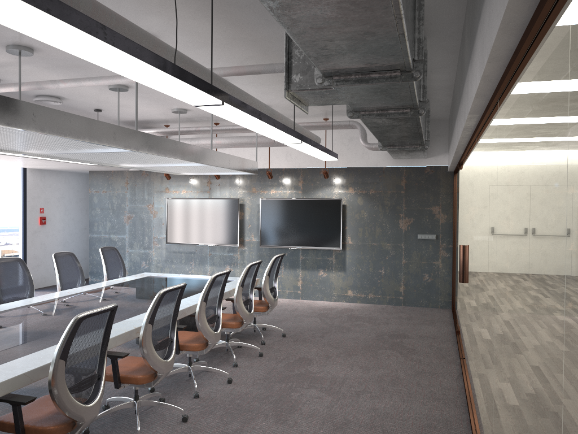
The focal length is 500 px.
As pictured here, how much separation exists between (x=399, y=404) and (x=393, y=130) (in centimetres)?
296

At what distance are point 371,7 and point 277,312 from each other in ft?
22.4

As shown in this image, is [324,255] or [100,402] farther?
[324,255]

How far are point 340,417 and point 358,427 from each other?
231mm

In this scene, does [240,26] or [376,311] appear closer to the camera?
[240,26]

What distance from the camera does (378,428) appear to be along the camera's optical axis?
4062mm

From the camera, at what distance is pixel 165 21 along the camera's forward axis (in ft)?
13.9

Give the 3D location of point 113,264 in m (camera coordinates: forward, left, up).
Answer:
(7.50, 2.63, -0.71)

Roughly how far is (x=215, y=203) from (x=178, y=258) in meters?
1.45

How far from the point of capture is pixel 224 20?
4.21 m

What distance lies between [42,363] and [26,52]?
327cm

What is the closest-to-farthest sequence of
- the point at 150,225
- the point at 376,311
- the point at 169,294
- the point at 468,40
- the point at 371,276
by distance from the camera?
the point at 468,40, the point at 169,294, the point at 376,311, the point at 371,276, the point at 150,225

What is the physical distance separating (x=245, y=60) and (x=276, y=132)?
133 centimetres

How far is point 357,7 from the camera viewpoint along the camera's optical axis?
2.21 metres

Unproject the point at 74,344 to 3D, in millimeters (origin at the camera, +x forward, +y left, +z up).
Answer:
(3092, 1327, -786)

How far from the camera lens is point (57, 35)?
6.40 feet

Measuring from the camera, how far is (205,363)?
5.40 m

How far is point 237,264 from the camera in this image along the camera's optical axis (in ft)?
32.9

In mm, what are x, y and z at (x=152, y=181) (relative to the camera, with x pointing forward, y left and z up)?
(10532, 2880, 754)

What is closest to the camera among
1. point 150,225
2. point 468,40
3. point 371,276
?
point 468,40

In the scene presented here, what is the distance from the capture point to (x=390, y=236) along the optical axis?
9.16 meters

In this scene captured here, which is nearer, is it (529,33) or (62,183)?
(529,33)

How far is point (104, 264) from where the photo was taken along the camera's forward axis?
24.0 feet
